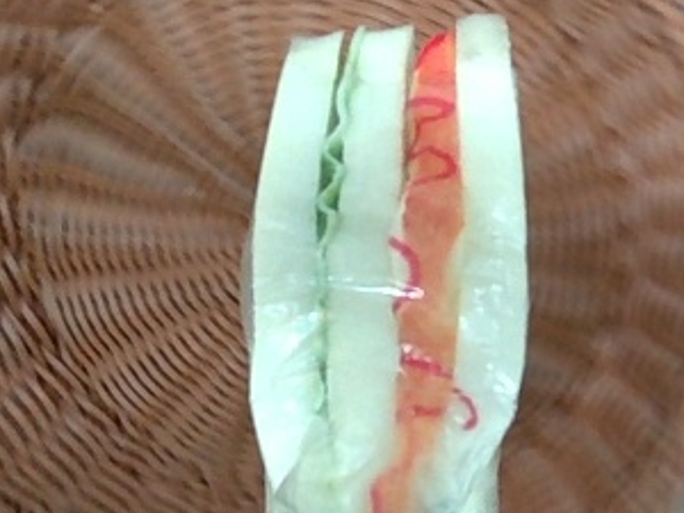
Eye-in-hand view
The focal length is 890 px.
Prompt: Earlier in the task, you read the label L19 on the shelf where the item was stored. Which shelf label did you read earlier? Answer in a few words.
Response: Shelf label L19.

Prompt: Tell me the distance between the camera and the point at <413, 361>. A rough figure will do. Use a full sentence.
Response: Relative to the camera, the point at <413, 361> sits at a depth of 14cm.

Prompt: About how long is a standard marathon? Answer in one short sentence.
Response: A standard marathon is about 42.2 kilometres long.

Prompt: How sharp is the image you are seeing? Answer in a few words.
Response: Somewhat blurry and soft.

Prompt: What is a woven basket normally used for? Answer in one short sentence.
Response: It is used for holding or carrying things.

Prompt: What distance separates the point at <302, 318> from the basket at pixel <28, 188>? A rough figure will do. Use a full sentence.
Response: Measured point to point, the point at <302, 318> and the basket at pixel <28, 188> are 22cm apart.

Prompt: Looking at this photo, what's the depth of the basket at pixel <28, 188>? A rough figure will do. Use a full sentence.
Response: The distance from the camera to the basket at pixel <28, 188> is 33cm.

Prompt: Can you tell if the point at <142, 489> is more than 70cm away from the camera?
Response: Nope

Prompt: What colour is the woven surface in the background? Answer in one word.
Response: Brown

